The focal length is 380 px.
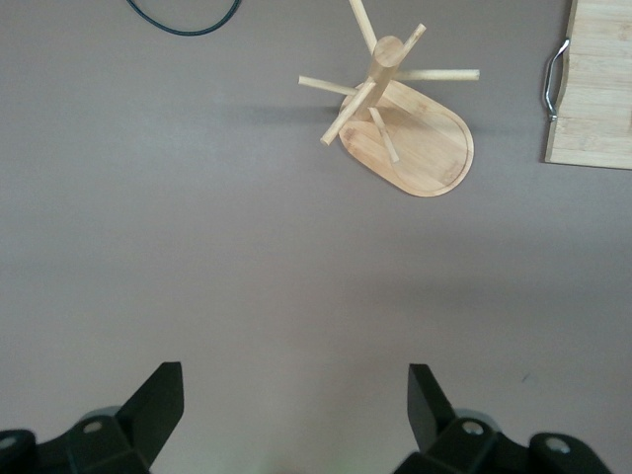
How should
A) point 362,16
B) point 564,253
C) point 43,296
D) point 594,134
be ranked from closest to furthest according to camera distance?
1. point 362,16
2. point 594,134
3. point 564,253
4. point 43,296

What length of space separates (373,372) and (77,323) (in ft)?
1.712

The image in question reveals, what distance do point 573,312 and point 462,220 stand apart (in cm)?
24.3

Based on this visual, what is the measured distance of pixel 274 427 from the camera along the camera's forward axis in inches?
26.72

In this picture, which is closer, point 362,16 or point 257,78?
point 362,16

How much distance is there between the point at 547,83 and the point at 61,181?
0.783 m

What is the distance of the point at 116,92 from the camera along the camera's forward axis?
1.969ft

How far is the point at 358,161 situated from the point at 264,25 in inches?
9.89

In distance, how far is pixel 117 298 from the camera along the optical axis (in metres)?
0.652

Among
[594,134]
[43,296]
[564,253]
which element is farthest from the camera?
[43,296]

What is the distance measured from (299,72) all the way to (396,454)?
2.194 ft

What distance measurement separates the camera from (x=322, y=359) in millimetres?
656

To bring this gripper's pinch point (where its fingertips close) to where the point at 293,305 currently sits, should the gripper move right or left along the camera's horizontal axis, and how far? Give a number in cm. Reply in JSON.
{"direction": "left", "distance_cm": 3.2}

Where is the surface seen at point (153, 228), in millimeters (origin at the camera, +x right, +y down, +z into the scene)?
(-274, -21, 631)

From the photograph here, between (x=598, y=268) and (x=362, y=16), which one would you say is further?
(x=598, y=268)

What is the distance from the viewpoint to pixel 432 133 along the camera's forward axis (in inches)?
23.00

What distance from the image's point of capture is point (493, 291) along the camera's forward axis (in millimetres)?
627

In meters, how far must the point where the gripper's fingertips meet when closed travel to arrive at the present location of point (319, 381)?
0.530

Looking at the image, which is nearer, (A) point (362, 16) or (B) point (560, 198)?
(A) point (362, 16)

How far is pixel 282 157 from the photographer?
60.7 centimetres

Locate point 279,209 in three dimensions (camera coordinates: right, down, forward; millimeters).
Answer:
(-63, -51, 620)

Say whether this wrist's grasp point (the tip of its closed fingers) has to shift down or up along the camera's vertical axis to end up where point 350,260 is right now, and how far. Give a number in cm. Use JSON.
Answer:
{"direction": "up", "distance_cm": 3.1}

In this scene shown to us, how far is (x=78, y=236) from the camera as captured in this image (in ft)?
2.092

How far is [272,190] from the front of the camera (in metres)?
0.615

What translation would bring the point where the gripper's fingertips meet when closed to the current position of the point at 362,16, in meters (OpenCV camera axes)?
(0.048, -0.256, 0.163)

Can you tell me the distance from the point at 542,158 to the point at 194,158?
0.549 m

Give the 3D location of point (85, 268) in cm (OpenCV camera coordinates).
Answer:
(-39.7, 4.5, 64.6)
